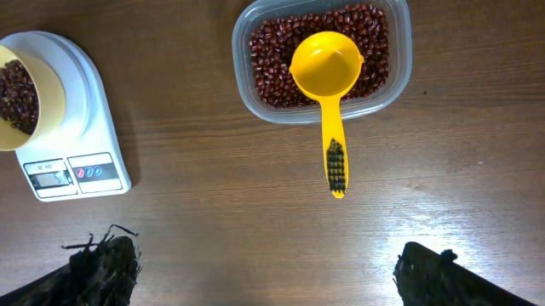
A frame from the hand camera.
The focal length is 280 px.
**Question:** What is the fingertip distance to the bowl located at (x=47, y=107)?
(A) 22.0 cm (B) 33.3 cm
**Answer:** B

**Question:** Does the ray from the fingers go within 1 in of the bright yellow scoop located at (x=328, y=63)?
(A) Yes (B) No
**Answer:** B

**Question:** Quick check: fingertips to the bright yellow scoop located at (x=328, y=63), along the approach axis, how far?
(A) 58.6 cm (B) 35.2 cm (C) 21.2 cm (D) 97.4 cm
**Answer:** C

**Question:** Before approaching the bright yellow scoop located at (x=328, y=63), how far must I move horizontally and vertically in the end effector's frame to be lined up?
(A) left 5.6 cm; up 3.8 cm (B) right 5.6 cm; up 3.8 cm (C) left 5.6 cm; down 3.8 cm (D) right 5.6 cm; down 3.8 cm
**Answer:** B

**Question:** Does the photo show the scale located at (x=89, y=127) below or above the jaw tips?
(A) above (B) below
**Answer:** A

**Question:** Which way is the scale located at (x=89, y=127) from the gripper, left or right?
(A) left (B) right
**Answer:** A

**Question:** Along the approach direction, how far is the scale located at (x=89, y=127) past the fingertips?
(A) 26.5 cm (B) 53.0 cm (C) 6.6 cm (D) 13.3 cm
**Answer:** A

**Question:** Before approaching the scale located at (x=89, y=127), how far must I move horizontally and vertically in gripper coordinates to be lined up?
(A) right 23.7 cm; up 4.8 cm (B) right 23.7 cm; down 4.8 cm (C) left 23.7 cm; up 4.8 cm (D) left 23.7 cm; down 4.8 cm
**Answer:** D

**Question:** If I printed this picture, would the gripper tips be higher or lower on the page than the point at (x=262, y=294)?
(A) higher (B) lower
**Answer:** A

